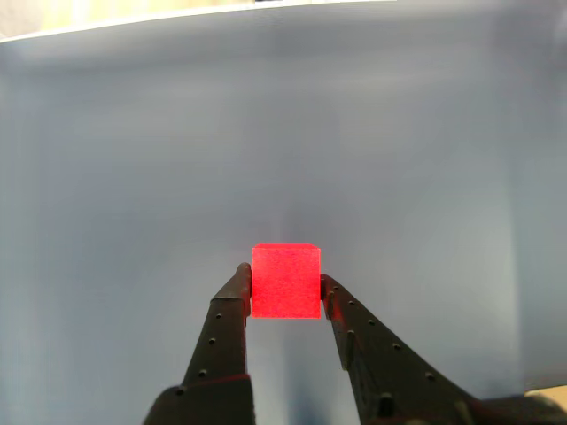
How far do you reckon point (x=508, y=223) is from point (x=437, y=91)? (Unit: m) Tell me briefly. I'd say 0.13 m.
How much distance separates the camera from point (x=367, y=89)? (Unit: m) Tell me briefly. 0.19 m from the camera.
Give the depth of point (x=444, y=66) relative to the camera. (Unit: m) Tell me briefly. Around 0.19 m.
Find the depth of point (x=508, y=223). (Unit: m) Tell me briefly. Somewhere near 0.18 m.
